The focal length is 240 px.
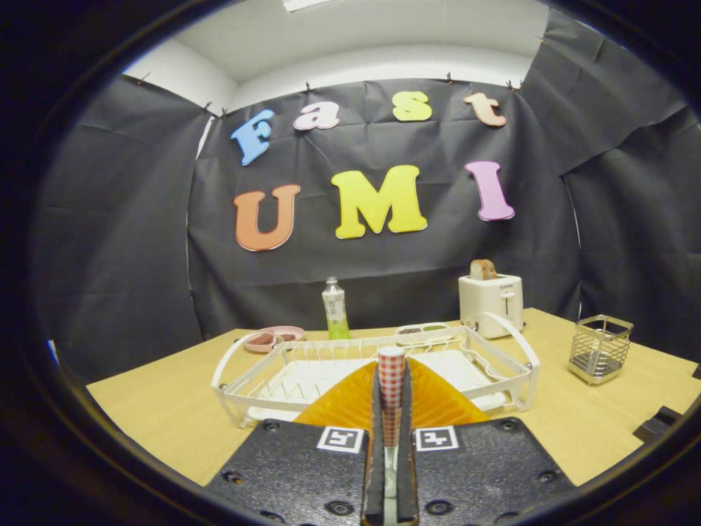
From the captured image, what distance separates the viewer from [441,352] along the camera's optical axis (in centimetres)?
46.8

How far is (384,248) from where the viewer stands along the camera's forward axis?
89.6 cm

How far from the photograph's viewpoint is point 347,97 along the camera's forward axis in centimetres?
96.8

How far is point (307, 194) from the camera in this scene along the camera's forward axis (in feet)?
3.108

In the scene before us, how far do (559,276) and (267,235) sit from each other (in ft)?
4.250

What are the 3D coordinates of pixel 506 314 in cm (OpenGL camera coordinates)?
(36.7, -14.3, -48.1)

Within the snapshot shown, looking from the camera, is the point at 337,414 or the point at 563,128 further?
the point at 563,128

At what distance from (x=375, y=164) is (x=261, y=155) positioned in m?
0.554

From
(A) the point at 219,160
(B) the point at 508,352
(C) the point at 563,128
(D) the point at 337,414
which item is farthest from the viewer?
(A) the point at 219,160

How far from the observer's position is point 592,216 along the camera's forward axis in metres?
0.610

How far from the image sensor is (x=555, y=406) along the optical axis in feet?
0.535

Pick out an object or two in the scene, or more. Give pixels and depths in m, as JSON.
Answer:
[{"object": "small square black-and-white marker tag", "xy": [340, 439], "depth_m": 0.058}]

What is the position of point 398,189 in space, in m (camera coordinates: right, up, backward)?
(0.181, 0.333, -0.904)

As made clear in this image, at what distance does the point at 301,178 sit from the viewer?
95.7 centimetres

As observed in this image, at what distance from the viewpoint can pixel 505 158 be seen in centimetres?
84.0

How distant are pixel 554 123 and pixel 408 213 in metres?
0.999

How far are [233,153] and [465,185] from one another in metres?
1.139

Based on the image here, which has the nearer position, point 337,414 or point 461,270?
point 337,414
